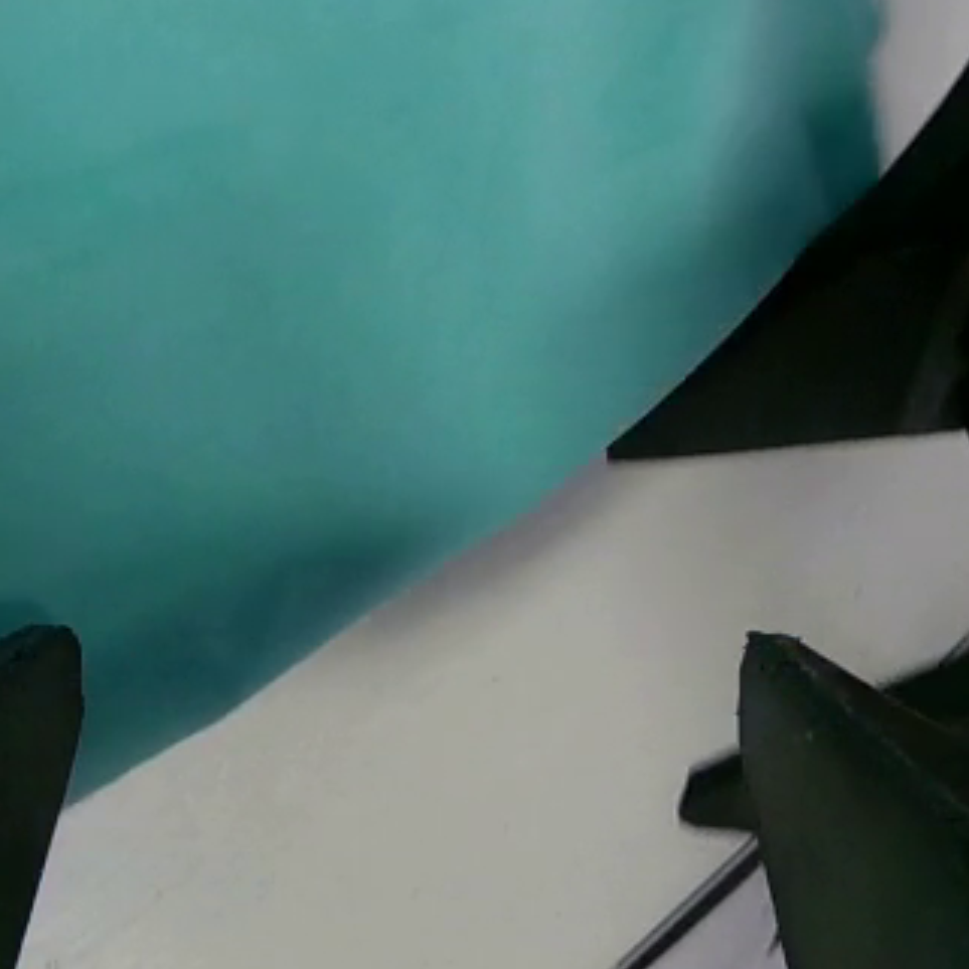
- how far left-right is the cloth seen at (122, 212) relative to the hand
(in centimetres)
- 3.7 centimetres left.
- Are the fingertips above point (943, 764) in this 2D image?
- Yes.
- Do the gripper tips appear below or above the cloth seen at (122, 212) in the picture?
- Below.
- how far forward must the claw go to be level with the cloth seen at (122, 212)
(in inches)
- 1.8 inches.
